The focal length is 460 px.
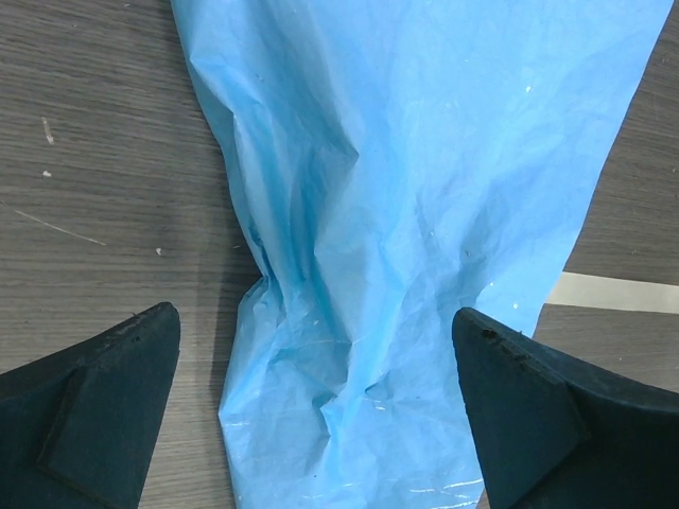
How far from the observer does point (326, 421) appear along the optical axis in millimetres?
214

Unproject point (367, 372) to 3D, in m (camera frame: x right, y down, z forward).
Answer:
(0.013, 0.056, 0.215)

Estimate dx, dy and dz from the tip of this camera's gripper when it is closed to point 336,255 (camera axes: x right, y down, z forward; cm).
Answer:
(0.7, -1.9, 4.4)

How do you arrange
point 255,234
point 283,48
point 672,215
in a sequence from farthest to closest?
point 672,215
point 255,234
point 283,48

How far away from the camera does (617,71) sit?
201 mm

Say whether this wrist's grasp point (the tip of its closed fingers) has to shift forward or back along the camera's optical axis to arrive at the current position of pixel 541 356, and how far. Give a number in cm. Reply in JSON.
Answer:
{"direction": "back", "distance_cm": 5.3}

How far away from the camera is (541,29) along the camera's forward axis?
188 mm

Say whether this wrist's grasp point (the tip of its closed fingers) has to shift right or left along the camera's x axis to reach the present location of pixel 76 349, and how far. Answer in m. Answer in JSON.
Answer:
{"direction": "left", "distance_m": 0.050}

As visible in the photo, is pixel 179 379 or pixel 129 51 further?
pixel 179 379

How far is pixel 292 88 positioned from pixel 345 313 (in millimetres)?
94

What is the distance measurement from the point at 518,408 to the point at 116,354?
89 millimetres

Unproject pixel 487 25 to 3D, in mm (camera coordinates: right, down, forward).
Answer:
(58, -90, 183)

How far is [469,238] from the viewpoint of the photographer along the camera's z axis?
0.21m

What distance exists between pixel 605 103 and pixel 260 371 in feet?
0.65

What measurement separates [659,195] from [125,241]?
38.0cm

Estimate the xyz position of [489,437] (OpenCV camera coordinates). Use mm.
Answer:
(37, 46, 115)

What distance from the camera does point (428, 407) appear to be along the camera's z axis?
8.75 inches

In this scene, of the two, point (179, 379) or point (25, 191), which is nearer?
point (25, 191)

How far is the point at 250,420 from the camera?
0.22m

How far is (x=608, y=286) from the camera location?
13.82 inches

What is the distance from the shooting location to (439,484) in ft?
0.73

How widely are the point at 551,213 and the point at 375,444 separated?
136mm

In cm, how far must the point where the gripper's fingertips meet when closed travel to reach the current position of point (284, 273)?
5.6

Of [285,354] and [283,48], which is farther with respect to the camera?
[285,354]

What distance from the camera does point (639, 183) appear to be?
349mm

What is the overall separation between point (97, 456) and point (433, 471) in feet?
0.57

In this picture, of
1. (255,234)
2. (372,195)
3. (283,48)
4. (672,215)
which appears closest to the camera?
(283,48)
